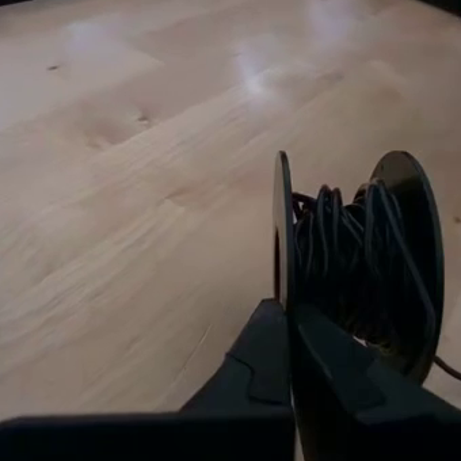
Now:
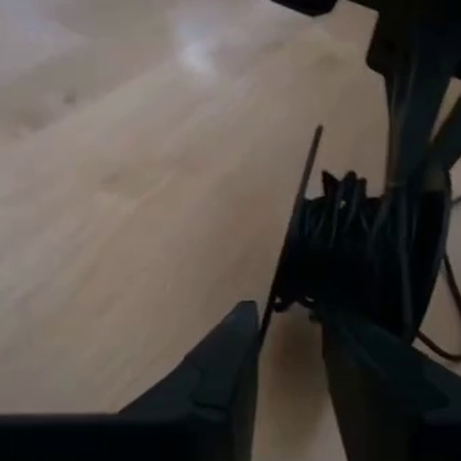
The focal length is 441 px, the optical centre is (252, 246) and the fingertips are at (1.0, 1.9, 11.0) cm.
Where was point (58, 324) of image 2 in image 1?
[123, 320]
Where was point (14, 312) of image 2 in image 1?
[84, 305]
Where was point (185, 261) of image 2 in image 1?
[242, 274]
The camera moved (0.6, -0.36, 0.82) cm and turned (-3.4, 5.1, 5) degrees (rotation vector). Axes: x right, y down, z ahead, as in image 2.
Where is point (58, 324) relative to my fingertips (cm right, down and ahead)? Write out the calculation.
Match in image 1: (123, 320)
Lens distortion: small
Without the rotation = (123, 320) rotated by (3.4, -5.1, -5) degrees = (87, 308)
Parallax in x = 87 - 58 = 29 px
Pixels from centre = 87 - 252 = -165 px
Depth = (focal length * move right - pixels from centre * move ahead) / parallax = (441 * 0.6 - (-165) * 0.82) / 29 = (264.6 - (-135.3)) / 29 = 399.9 / 29 = 13.8 cm
Right of the camera = (x - centre x) * depth / focal length = (58 - 252) * 13.8 / 441 = -6.1 cm
Down from the camera = (y - centre y) * depth / focal length = (324 - 246) * 13.8 / 441 = 2.4 cm
From the fingertips = (right, down, depth) - fingertips = (-6.1, 2.4, 13.8) - (1.0, 1.9, 11.0) = (-7.1, 0.5, 2.8) cm
Between the fingers? no
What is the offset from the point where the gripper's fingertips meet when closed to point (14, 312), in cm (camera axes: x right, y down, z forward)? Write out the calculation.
Match in image 1: (84, 305)
Lens distortion: small
Without the rotation = (84, 305) rotated by (3.4, -5.1, -5) degrees = (44, 297)
Parallax in x = 44 - 14 = 30 px
Pixels from centre = 44 - 252 = -208 px
Depth = (focal length * move right - pixels from centre * move ahead) / parallax = (441 * 0.6 - (-208) * 0.82) / 30 = (264.6 - (-170.56)) / 30 = 435.16 / 30 = 14.5 cm
Right of the camera = (x - centre x) * depth / focal length = (14 - 252) * 14.5 / 441 = -7.8 cm
Down from the camera = (y - centre y) * depth / focal length = (312 - 246) * 14.5 / 441 = 2.2 cm
From the fingertips = (right, down, depth) - fingertips = (-7.8, 2.2, 14.5) - (1.0, 1.9, 11.0) = (-8.8, 0.3, 3.5) cm
Between the fingers? no
